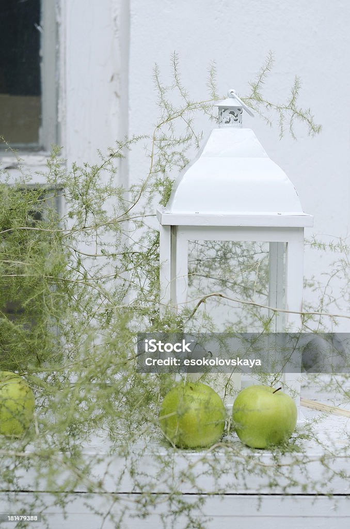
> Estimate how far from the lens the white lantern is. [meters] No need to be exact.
1.00
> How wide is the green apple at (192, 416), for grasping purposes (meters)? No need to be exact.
0.07
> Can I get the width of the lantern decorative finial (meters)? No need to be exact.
0.05
